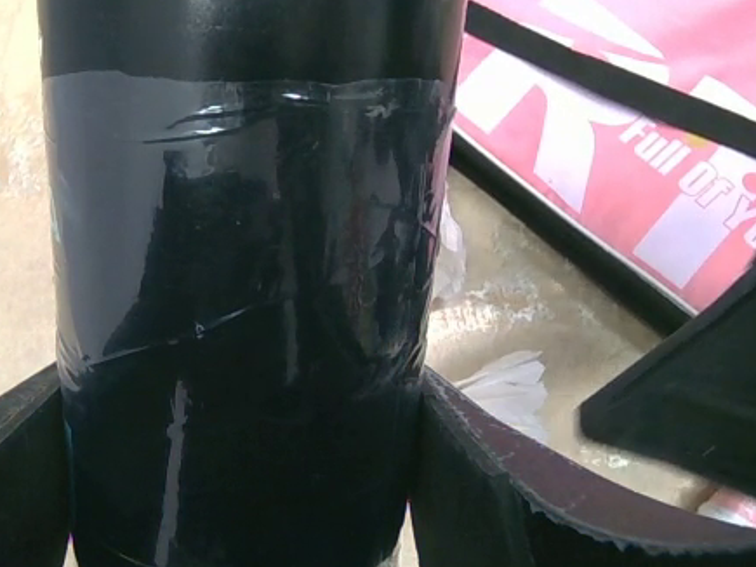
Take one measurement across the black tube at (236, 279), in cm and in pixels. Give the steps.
Real size ~ 5.7 cm
Edge pixels: (58, 279), (430, 279)
Size in pixels = 430 - 58 = 372 px
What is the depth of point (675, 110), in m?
0.334
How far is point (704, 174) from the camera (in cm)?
32.5
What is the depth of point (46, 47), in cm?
9.4
